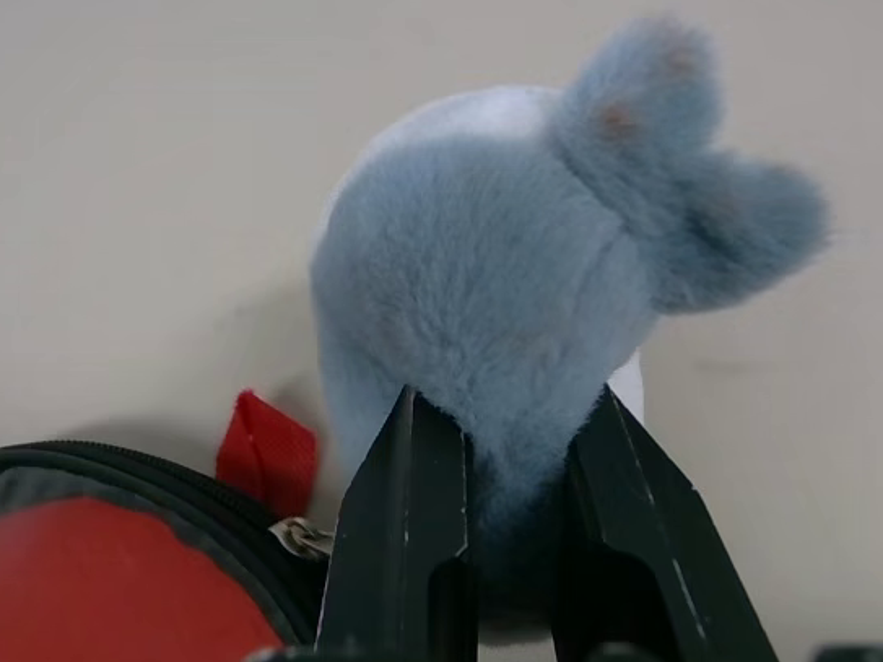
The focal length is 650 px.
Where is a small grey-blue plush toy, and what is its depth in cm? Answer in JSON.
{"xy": [535, 272], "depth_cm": 6.9}
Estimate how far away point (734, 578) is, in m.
0.060
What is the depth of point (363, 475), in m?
0.067
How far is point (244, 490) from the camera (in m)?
0.163
